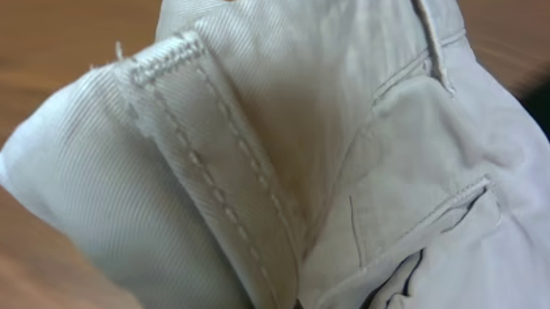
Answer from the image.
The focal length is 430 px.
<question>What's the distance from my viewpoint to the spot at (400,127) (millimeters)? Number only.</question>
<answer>231</answer>
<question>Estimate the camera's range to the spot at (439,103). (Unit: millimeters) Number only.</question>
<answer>234</answer>
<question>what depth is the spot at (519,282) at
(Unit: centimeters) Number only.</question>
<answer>22.8</answer>
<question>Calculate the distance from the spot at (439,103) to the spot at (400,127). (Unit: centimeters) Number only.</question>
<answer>2.5</answer>
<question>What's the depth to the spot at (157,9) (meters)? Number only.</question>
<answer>0.285</answer>
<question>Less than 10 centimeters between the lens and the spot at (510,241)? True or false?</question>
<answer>false</answer>
